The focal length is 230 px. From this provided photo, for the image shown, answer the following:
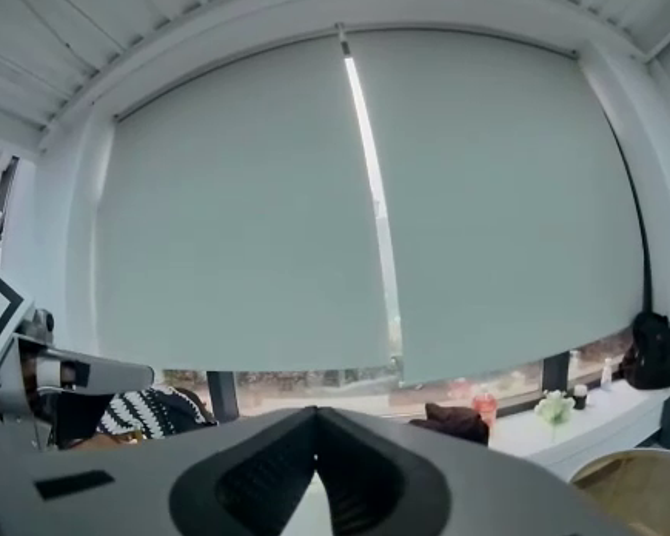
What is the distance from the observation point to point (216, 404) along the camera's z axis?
905 mm

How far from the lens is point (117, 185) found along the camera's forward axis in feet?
3.550

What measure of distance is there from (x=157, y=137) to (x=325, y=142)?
1035 millimetres

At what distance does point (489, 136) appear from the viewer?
92.6 centimetres

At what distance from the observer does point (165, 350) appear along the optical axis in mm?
918

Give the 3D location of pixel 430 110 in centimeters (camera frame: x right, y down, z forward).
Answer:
(44.6, -74.1, 95.4)

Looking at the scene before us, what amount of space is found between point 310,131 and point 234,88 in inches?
23.00

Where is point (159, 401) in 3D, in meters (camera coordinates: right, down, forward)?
(-0.577, 0.427, 0.564)

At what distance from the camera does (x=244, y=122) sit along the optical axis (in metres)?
1.025

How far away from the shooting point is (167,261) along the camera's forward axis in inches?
38.41

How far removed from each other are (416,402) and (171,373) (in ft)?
4.647

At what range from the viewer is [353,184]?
93.5 centimetres

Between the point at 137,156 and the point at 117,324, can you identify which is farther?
the point at 137,156

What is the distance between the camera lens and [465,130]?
0.934 m

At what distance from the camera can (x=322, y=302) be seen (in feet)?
2.913

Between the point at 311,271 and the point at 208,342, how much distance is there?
1.845ft

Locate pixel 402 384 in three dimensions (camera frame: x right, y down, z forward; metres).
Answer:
(0.258, 0.427, 0.781)

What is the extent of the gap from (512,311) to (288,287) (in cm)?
92.1

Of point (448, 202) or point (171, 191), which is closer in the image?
point (448, 202)

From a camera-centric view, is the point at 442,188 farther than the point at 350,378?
No

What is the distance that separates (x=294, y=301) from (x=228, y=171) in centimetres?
68.6
